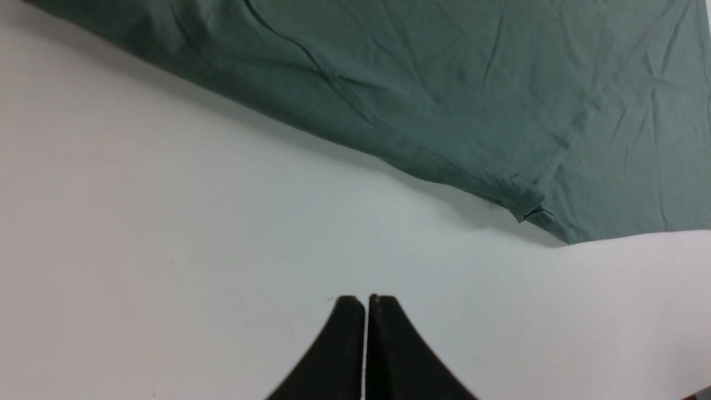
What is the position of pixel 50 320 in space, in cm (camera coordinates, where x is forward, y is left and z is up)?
(19.7, 12.0, -4.5)

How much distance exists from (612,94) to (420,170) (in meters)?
0.22

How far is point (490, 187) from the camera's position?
32.7 cm

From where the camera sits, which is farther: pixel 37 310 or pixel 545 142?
pixel 545 142

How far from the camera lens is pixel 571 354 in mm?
363

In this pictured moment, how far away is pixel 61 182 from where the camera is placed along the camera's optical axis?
0.20 meters

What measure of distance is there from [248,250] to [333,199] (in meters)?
0.06

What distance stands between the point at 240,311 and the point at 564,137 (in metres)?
0.27

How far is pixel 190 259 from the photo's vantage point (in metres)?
0.23

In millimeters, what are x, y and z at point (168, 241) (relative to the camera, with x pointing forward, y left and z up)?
(225, 84, -16)

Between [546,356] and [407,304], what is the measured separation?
0.12 m

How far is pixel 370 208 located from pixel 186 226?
10.3 centimetres

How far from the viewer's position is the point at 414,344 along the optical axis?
0.297ft

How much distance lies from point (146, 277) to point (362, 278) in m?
0.11

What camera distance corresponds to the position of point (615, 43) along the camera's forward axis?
1.325 feet

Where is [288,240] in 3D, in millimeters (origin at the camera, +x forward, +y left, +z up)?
(257, 35, -18)

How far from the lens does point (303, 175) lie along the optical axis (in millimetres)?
266

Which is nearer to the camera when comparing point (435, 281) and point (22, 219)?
point (22, 219)

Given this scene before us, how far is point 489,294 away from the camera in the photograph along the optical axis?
0.33m

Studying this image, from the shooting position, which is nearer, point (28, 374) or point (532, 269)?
point (28, 374)

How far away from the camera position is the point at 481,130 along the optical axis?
0.32m
